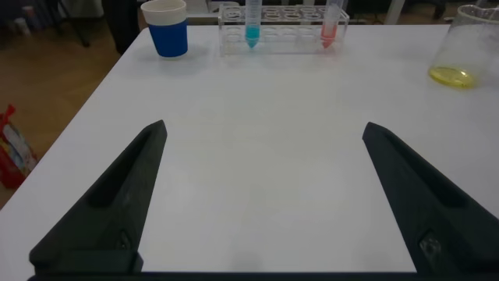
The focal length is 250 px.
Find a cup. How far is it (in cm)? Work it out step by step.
Position in the image: (165, 12)
Edge pixels: (149, 29), (186, 28)
Span in pixels = sqrt((186 - 149)^2 + (29 - 28)^2) = 37 px
True span ≈ 6.5 cm
Distance from the camera = focal length * true span / span in pixels = 250 * 6.5 / 37 = 43.9 cm
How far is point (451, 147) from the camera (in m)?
0.314
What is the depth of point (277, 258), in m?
0.217
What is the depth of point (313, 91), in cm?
40.3
